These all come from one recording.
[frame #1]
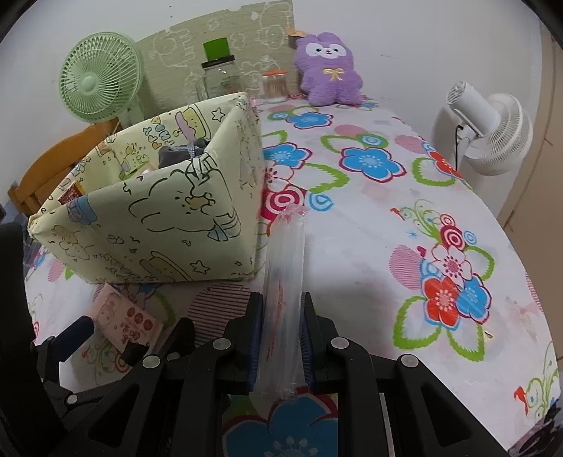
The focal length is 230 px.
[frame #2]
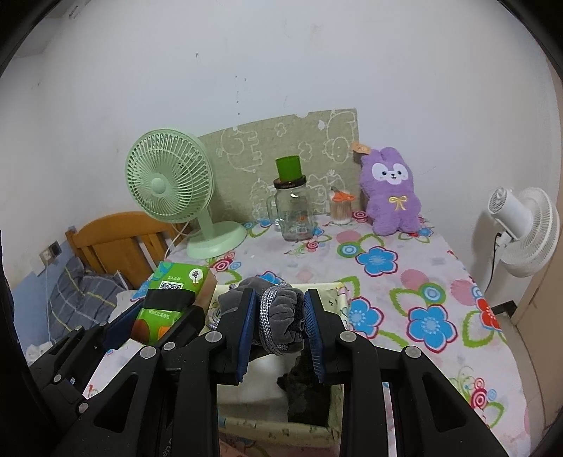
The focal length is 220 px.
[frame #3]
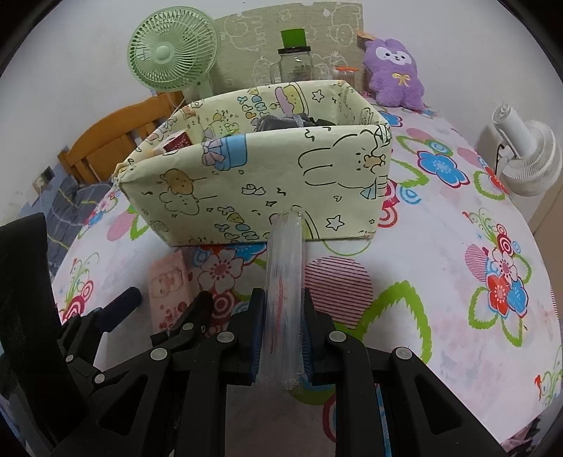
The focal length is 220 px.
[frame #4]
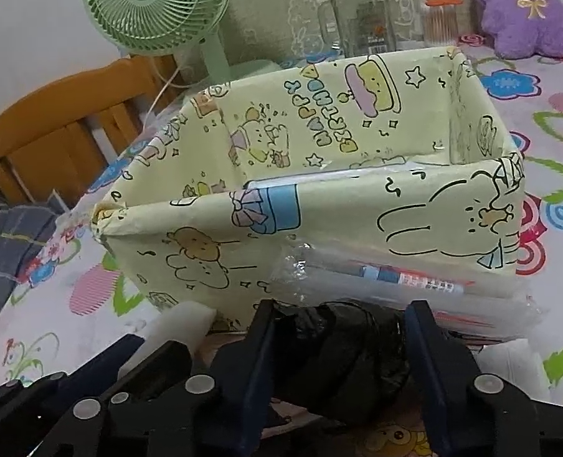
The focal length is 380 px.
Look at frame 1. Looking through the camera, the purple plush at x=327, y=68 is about three hundred eighty-six millimetres away.
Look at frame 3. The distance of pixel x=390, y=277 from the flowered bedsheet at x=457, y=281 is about sixty-three millimetres.
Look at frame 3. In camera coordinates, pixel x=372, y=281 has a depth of one hundred forty-six millimetres.
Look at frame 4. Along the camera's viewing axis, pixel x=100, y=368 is one hundred thirty-three millimetres out.
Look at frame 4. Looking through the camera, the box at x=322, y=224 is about one hundred forty-one millimetres away.
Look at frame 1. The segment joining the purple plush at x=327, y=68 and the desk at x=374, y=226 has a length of three hundred ninety-three millimetres.
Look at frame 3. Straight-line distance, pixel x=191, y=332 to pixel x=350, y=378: eighty-nine millimetres.
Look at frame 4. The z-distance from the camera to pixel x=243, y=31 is six hundred seventeen millimetres.
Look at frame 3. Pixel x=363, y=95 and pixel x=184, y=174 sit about five hundred twenty-one millimetres from each other.
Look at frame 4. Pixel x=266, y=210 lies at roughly one hundred forty-one millimetres from the camera.
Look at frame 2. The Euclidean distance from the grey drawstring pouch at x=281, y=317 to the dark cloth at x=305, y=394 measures one hundred eleven millimetres.
